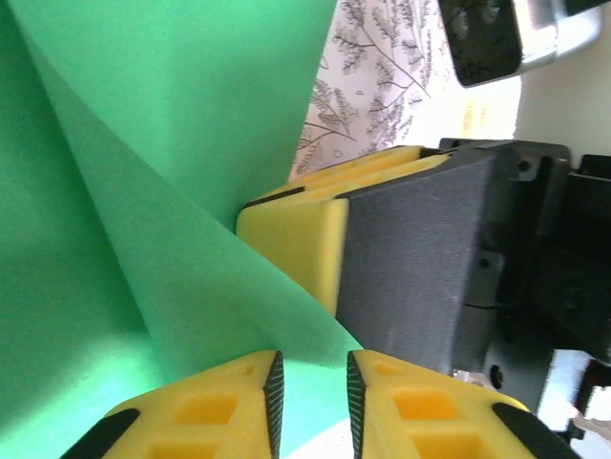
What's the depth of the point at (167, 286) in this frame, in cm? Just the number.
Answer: 7.9
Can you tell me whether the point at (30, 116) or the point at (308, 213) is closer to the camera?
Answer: point at (30, 116)
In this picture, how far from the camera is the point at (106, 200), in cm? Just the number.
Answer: 7.1
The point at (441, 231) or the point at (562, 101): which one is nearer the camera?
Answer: point at (441, 231)
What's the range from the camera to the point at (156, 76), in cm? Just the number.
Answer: 8.6
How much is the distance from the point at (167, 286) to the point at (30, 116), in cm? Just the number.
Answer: 4.1
